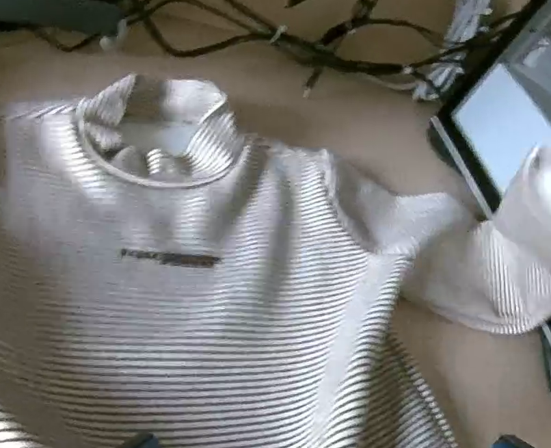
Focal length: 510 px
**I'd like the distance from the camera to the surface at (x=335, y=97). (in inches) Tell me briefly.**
The range from the camera to the surface at (x=335, y=97) is 19.8 inches.

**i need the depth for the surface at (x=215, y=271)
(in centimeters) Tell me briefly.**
The range from the camera to the surface at (x=215, y=271) is 28.9 centimeters.

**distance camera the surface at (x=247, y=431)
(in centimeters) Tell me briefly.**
From where the picture was taken, the surface at (x=247, y=431) is about 22.8 centimeters away.

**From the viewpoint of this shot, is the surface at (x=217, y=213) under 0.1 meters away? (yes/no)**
No

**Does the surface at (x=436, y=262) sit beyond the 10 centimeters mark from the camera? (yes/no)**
Yes

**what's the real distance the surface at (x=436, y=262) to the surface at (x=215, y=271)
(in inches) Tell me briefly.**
The distance of the surface at (x=436, y=262) from the surface at (x=215, y=271) is about 6.1 inches.

